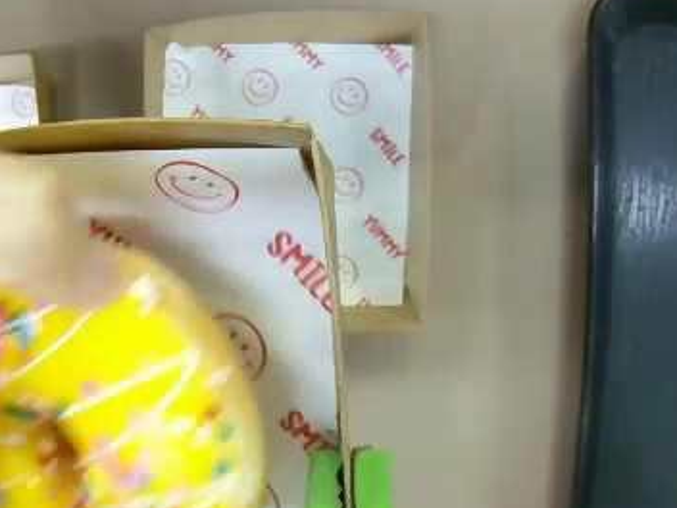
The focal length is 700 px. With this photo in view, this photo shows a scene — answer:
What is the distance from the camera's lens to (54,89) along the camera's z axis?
1.153ft

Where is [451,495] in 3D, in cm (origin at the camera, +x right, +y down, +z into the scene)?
(6.3, 13.3, 36.7)

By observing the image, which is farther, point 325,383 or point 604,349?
point 604,349

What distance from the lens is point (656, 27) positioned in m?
0.306

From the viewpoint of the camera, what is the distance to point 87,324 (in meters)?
0.141

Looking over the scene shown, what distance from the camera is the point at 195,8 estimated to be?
0.337 metres

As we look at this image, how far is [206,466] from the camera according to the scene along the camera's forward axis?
0.139 m

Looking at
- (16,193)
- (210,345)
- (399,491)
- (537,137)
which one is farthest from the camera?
(399,491)

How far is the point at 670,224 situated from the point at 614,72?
80mm

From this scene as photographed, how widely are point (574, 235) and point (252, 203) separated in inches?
9.34

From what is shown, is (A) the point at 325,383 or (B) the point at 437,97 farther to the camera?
(B) the point at 437,97

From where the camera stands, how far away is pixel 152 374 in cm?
13.9

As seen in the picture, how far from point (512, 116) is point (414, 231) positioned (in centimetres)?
7.5

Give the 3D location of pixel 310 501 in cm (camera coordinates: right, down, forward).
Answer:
(-0.5, 4.6, 12.5)

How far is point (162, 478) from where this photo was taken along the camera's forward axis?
14.1cm

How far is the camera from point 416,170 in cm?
33.8

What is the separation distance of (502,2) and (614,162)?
94mm

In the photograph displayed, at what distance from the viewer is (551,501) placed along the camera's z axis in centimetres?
36.1

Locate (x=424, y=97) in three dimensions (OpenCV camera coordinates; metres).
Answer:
(0.041, -0.076, 0.332)

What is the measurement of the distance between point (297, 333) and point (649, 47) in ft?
0.845

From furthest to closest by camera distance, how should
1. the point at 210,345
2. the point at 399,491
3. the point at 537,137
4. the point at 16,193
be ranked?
1. the point at 399,491
2. the point at 537,137
3. the point at 210,345
4. the point at 16,193

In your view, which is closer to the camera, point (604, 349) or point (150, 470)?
point (150, 470)

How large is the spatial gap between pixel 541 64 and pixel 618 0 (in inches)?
1.99
